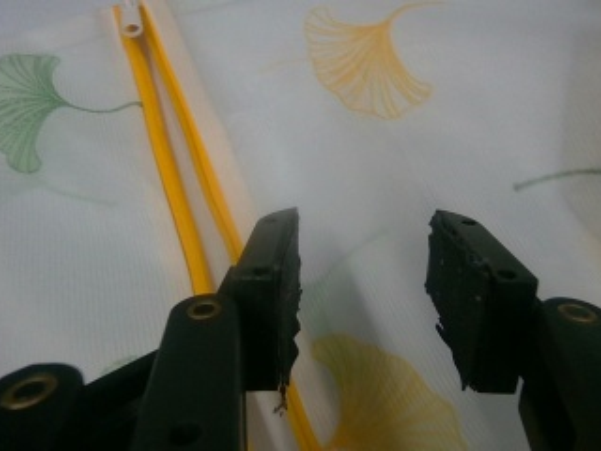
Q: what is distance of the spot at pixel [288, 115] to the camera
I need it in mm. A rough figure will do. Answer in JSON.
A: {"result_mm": 167}
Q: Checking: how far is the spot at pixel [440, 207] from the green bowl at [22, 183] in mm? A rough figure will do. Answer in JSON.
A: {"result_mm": null}
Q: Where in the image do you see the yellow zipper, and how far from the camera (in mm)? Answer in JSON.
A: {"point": [177, 179], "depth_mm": 154}
